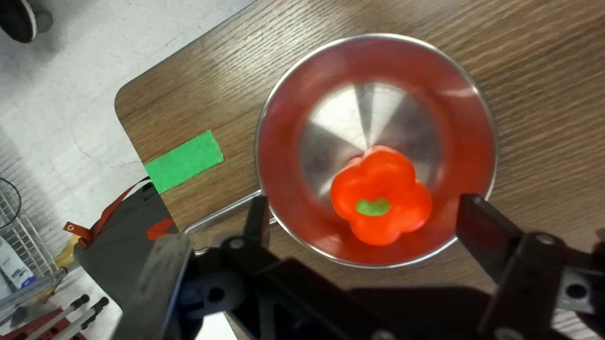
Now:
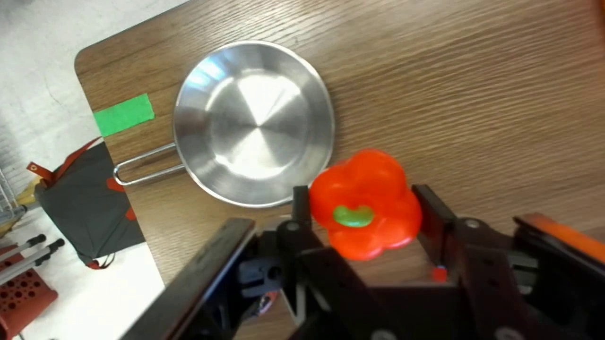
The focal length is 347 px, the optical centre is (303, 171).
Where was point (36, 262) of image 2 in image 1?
[82, 326]
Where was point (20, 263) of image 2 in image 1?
[67, 329]
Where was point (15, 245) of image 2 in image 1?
[60, 310]
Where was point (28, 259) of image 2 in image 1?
[74, 324]
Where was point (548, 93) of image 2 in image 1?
out of view
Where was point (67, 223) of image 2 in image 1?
[109, 280]
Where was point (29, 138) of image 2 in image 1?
[62, 195]
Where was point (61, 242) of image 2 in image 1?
[105, 300]
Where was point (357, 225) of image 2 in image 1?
moved
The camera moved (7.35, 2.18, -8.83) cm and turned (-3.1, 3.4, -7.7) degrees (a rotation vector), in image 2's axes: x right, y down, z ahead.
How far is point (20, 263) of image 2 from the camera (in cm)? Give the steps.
Same point in image 1: (67, 329)
Lens distortion: small
With the camera's turn undone = (67, 329) rotated by (3.1, -3.4, 7.7) degrees = (22, 279)
Disparity in y = 279 - 263 = 16 px
Pixels from centre = 279 - 171 = 108 px
Depth = (focal length * move down - pixels from centre * move ahead) / disparity = (347 * 2.18 - 108 * (-8.83)) / 16 = (756.46 - (-953.64)) / 16 = 1710.1 / 16 = 106.9 cm
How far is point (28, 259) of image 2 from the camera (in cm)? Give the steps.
Same point in image 1: (74, 324)
Lens distortion: small
With the camera's turn undone = (74, 324) rotated by (3.1, -3.4, 7.7) degrees = (30, 274)
Disparity in y = 274 - 259 = 15 px
Pixels from centre = 274 - 171 = 103 px
Depth = (focal length * move down - pixels from centre * move ahead) / disparity = (347 * 2.18 - 103 * (-8.83)) / 15 = (756.46 - (-909.49)) / 15 = 1665.95 / 15 = 111.1 cm
